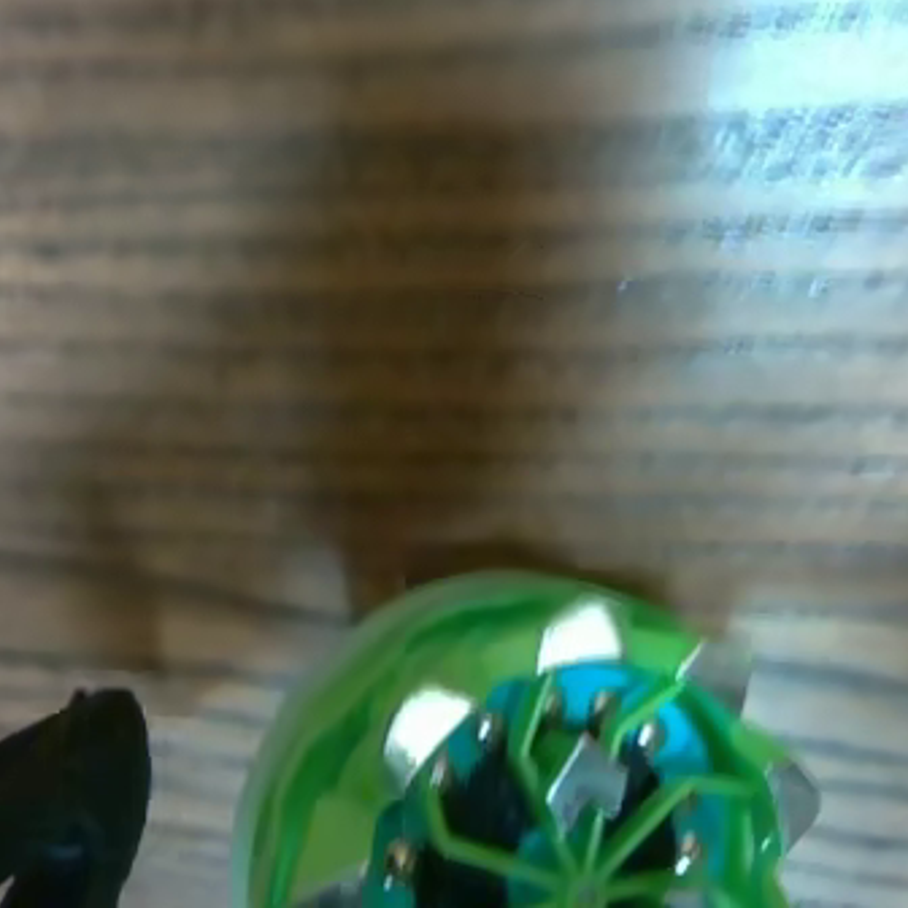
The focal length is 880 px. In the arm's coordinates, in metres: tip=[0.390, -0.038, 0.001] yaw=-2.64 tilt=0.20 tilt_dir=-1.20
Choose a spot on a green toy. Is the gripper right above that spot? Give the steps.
Green toy: at (514, 760)
Where the gripper would land: (573, 734)
Offset right in the picture ≈ -0.006 m
Offset up in the picture ≈ 0.006 m (as if seen from straight overhead; perspective puts the point's pixel below the landing spot)
Picture right, in the arm's axes = (cos(yaw), sin(yaw)) = (cos(-2.64), sin(-2.64)) = (-0.877, -0.481)
Picture up, in the arm's axes = (-sin(yaw), cos(yaw)) = (0.481, -0.877)
Move = offset right * picture right + offset up * picture up = -0.006 * (-0.877, -0.481) + 0.006 * (0.481, -0.877) = (0.008, -0.002) m
New position = tip + move = (0.390, -0.038) + (0.008, -0.002) = (0.398, -0.040) m
Distance to move = sqrt(0.008^2 + (-0.002)^2) = 0.008 m
Lined up (within 0.02 m)? 0.008 < 0.02, so yes
